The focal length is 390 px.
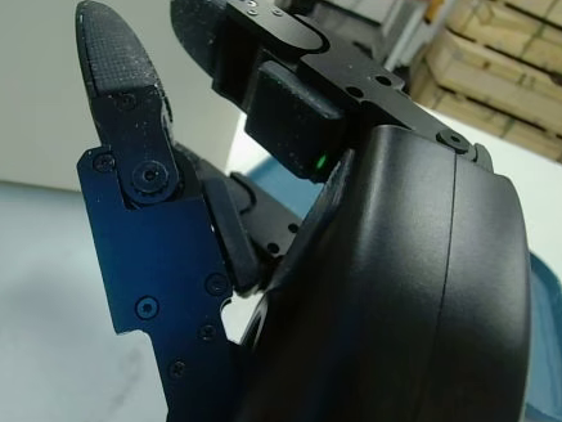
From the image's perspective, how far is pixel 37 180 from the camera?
0.219m

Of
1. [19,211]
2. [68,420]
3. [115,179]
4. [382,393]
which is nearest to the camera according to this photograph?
[382,393]

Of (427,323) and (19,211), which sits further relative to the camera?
(19,211)

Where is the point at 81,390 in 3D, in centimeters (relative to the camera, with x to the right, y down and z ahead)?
(-8.8, 7.9, 16.3)

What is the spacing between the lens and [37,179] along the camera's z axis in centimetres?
21.8

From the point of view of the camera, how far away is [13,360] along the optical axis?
6.38 inches

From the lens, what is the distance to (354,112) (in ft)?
0.294

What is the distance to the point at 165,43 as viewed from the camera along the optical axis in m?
0.182

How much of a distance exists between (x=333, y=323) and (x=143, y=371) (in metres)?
0.150

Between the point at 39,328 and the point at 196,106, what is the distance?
136 mm

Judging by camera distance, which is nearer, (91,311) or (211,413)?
(211,413)

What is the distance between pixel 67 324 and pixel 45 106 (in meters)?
0.112

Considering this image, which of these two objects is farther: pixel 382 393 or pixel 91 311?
pixel 91 311

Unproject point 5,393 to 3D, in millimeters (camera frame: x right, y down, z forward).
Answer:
(-116, 77, 153)

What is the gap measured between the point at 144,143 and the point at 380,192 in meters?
0.046

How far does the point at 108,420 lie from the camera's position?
15.8 cm

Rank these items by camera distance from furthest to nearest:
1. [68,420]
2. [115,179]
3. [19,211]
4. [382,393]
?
[19,211]
[68,420]
[115,179]
[382,393]

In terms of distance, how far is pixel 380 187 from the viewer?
0.069 m

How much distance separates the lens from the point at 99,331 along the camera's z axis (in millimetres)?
182

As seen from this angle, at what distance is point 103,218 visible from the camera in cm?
7.3

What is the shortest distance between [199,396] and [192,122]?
16.9cm

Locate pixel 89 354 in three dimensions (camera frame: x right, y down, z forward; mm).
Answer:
(-89, 67, 174)
